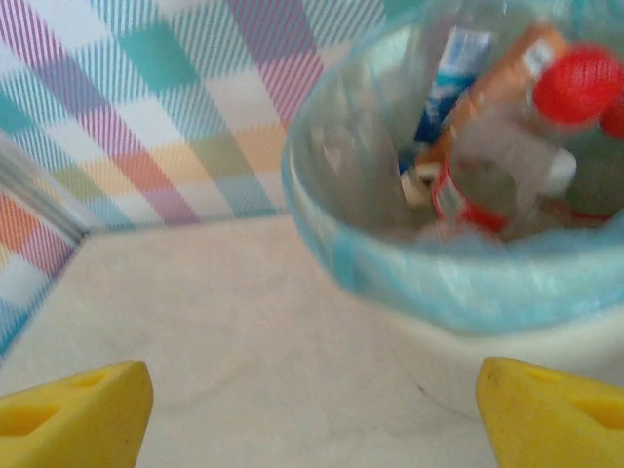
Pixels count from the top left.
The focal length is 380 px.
1. Determine whether pixel column 302, row 60 is located at a distance greater than 1000 millimetres from the camera.
Options: Yes | No
No
2. Find the distance between pixel column 74, row 187 and the camera.
Options: 787 millimetres | 3521 millimetres | 1665 millimetres | 7448 millimetres
787 millimetres
3. Now find how far pixel column 116, row 182 is from pixel column 302, row 60.
Options: 469 millimetres | 161 millimetres | 275 millimetres | 801 millimetres
469 millimetres
